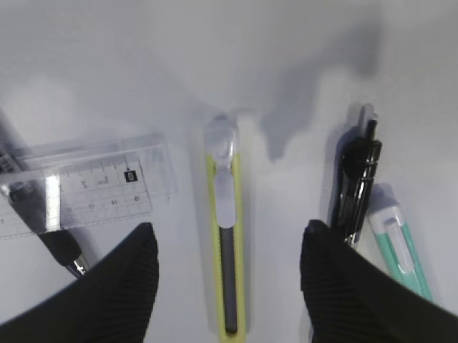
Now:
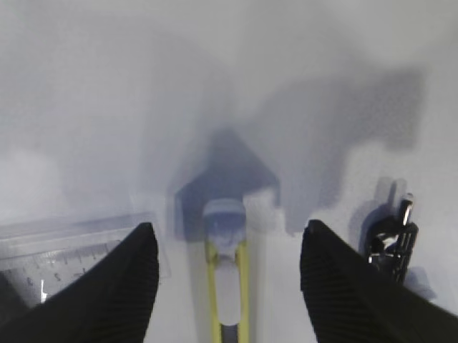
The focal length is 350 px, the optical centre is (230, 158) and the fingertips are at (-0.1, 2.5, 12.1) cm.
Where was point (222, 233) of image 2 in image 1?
[219, 148]
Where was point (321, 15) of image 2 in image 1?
out of view
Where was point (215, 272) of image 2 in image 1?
[214, 180]
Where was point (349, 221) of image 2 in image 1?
[325, 143]
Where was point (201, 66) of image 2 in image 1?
out of view
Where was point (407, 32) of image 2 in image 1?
out of view
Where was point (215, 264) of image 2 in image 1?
[214, 173]
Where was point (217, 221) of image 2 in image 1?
[214, 136]
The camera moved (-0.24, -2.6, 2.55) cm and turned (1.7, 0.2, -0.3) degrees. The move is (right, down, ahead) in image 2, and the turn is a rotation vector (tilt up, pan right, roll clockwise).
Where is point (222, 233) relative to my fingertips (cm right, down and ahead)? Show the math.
Same point in image 1: (219, 148)
Lens distortion: small
Corrected for the turn = (219, 148) rotated by (-1.7, -0.2, 0.3) degrees = (218, 158)
Parallax in y = 158 - 233 = -75 px
Pixels from centre = 158 - 158 = 0 px
Depth = (focal length * move down - pixels from centre * move ahead) / parallax = (350 * (-2.6) - 0 * 2.55) / (-75) = (-910 - 0) / (-75) = -910 / (-75) = 12.1 cm
Right of the camera = (x - centre x) * depth / focal length = (222 - 230) * 12.1 / 350 = -0.3 cm
Down from the camera = (y - centre y) * depth / focal length = (233 - 158) * 12.1 / 350 = 2.6 cm
From the fingertips = (right, down, depth) - fingertips = (-0.3, 2.6, 12.1) - (-0.1, 2.5, 12.1) = (-0.2, 0.1, 0.0) cm
Is that point where the fingertips would close? yes
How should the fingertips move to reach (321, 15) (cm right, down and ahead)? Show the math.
Same point in image 1: out of view, so can't triangulate
Depth ~ 10.8 cm
Right of the camera = (x - centre x) * depth / focal length = (321 - 230) * 10.8 / 350 = 2.8 cm
Down from the camera = (y - centre y) * depth / focal length = (15 - 158) * 10.8 / 350 = -4.4 cm
From the fingertips = (right, down, depth) - fingertips = (2.8, -4.4, 10.8) - (-0.1, 2.5, 12.1) = (2.9, -6.9, -1.3) cm
Is that point where the fingertips would close? no
